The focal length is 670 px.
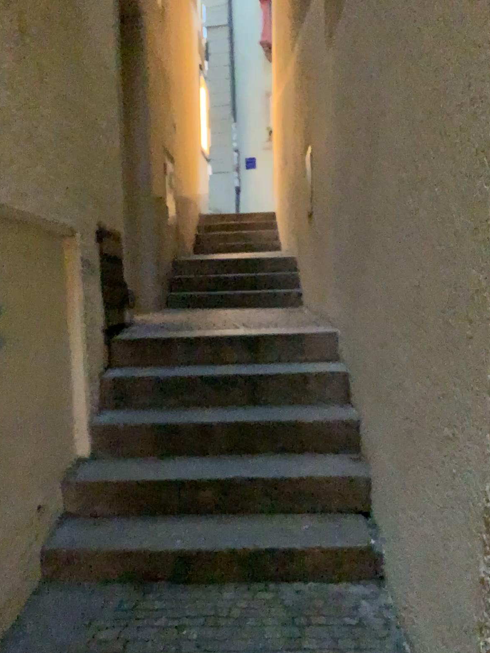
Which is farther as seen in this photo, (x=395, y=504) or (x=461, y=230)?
(x=395, y=504)

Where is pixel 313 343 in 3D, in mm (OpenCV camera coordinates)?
(385, 96, 3775)

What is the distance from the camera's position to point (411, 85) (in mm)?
1941

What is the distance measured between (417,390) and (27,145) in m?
1.72

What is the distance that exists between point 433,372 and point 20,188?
165cm

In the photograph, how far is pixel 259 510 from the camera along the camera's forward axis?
285cm

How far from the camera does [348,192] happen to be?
3129 mm

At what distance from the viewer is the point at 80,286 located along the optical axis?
3525 mm

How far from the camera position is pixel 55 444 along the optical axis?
307cm

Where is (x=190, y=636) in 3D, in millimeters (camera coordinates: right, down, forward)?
(-179, 1024, 2188)

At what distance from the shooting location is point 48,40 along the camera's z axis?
115 inches

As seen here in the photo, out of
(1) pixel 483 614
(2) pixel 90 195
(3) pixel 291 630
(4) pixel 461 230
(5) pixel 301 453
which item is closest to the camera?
(1) pixel 483 614

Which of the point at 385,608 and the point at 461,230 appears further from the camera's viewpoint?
the point at 385,608

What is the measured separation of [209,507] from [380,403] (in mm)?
914

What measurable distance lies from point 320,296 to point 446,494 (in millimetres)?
3272

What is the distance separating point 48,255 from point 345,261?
1388mm

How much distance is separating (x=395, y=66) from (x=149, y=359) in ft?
7.16

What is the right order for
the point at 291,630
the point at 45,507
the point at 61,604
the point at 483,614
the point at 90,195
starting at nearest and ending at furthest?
the point at 483,614 → the point at 291,630 → the point at 61,604 → the point at 45,507 → the point at 90,195

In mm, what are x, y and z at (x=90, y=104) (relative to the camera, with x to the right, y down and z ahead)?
(-861, -1235, 3766)

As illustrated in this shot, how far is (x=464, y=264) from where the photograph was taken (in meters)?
1.50

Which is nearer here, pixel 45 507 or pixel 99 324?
pixel 45 507

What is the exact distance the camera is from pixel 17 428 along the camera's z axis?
2.54 m

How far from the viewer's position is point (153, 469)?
9.73 ft
